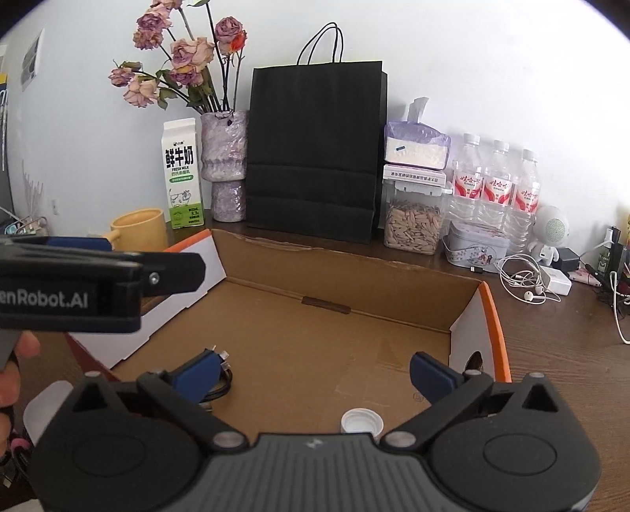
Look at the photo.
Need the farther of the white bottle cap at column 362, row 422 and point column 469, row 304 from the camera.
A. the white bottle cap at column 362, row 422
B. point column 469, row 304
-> B
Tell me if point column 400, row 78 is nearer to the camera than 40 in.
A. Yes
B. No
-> A
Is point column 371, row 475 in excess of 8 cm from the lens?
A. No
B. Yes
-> A
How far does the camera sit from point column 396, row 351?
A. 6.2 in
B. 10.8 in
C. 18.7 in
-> B
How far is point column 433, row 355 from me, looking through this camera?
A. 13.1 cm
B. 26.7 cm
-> B
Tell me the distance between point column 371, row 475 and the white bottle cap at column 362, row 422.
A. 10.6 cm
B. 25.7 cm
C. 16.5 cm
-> C
